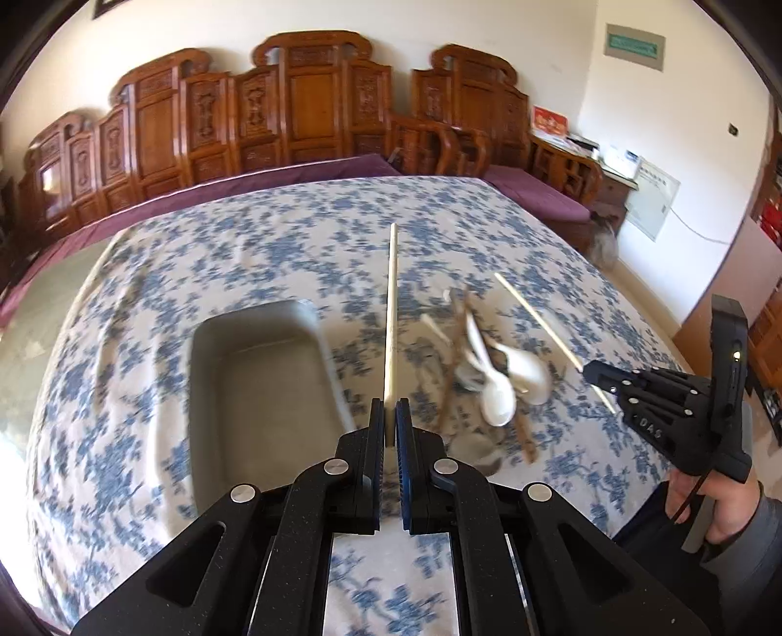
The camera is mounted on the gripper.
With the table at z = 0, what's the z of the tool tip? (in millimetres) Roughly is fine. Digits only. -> 121
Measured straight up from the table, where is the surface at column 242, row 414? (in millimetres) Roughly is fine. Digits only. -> 0
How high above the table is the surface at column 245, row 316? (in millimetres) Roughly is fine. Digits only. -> 45
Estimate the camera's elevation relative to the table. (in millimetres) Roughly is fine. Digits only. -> 240
